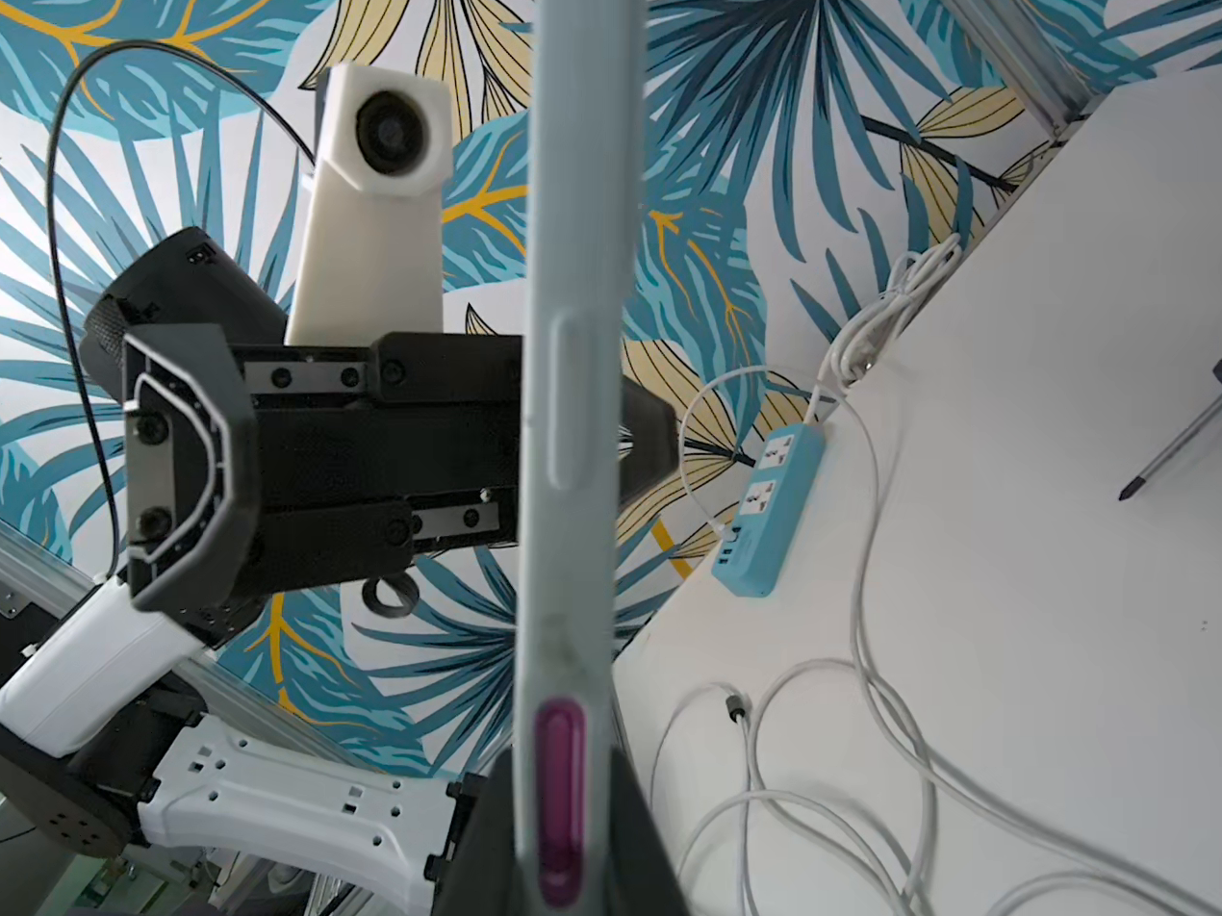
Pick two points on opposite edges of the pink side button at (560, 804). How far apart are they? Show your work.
Actual span ≈ 2.2 cm
Edges: (560, 698), (560, 907)
Span in pixels = 907 − 698 = 209 px
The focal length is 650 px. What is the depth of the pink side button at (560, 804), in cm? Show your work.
Depth = focal length × actual span ÷ span in pixels = 650 × 2.2 ÷ 209 = 6.8 cm
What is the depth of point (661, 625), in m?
0.658
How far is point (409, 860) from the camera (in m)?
0.404
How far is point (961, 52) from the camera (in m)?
0.650
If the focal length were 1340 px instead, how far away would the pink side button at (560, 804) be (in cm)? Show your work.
Depth = focal length × actual span ÷ span in pixels = 1340 × 2.2 ÷ 209 = 14.1 cm
